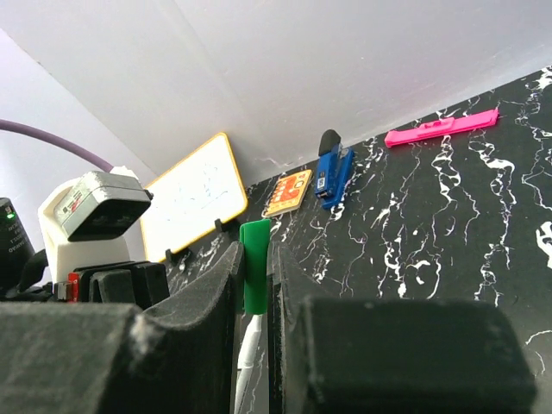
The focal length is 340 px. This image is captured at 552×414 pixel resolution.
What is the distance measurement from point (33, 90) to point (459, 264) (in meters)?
0.938

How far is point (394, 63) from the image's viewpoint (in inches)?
20.99

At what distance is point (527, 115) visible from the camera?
407 mm

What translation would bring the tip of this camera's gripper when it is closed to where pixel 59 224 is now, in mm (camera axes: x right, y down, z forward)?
(-120, -8, 49)

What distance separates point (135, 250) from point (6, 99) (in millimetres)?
440

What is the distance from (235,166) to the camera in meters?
0.724

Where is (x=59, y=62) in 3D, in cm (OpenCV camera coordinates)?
(-51.1, -34.8, 79.1)

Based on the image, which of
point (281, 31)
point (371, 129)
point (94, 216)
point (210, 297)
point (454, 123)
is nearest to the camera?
point (210, 297)

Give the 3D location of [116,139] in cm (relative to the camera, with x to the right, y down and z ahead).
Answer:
(-43.3, -19.1, 90.9)

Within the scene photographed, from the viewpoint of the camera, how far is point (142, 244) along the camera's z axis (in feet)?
2.921

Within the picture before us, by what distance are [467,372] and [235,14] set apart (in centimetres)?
65.0

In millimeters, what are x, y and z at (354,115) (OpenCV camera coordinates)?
(144, -174, 621)

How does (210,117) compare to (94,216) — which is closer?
(94,216)

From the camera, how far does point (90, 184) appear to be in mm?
193

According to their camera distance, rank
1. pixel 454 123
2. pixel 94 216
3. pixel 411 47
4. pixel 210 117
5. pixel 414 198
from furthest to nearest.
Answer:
pixel 210 117 → pixel 411 47 → pixel 454 123 → pixel 414 198 → pixel 94 216

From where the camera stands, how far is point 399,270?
365mm

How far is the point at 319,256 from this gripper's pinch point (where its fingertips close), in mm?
329

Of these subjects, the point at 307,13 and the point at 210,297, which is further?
the point at 307,13

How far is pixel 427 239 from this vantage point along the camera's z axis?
0.371 m

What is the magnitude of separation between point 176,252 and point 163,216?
10.3cm

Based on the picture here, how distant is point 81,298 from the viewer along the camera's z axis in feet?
0.628

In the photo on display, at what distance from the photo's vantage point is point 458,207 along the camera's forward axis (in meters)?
0.374

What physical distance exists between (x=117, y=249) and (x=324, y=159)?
39.4 cm

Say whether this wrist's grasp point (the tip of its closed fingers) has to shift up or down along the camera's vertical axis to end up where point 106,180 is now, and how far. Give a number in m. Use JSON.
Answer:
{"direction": "up", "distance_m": 0.034}

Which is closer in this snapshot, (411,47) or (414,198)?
(414,198)

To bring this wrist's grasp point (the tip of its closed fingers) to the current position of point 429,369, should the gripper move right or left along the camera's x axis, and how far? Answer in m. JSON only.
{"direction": "right", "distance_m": 0.022}

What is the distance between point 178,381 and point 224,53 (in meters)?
0.673
